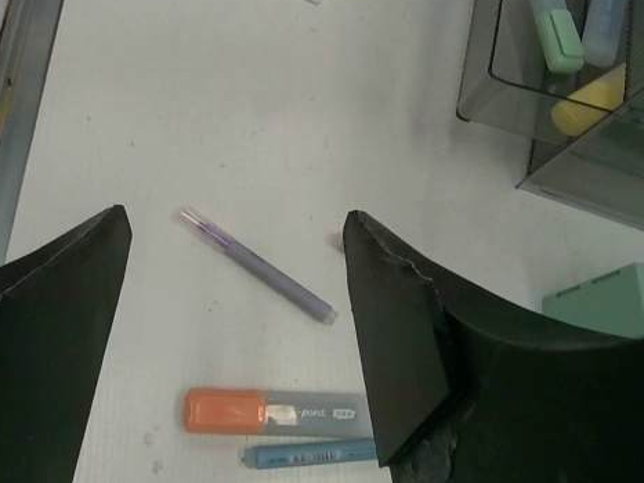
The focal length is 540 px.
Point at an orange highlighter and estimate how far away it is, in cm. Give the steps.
Location: (212, 411)
Edges: (278, 435), (279, 392)
Span in the image = √((279 - 278)² + (435 - 392)²) = 43 px
Real span ≈ 2.4 cm
Depth = focal length × real span / span in the image = 540 × 2.4 / 43 = 30.1 cm
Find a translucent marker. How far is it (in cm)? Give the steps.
Location: (212, 233)
Edges: (180, 211), (334, 320)
Span in the image = √((334 - 180)² + (320 - 211)²) = 189 px
Real span ≈ 12.2 cm
Depth = focal length × real span / span in the image = 540 × 12.2 / 189 = 34.9 cm
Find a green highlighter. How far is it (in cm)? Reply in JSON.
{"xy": [559, 38], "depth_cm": 37.0}
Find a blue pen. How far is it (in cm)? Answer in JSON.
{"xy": [267, 457], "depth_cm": 29.9}
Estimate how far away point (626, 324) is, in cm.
28.5
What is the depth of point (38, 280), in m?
0.094
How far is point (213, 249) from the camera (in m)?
0.357
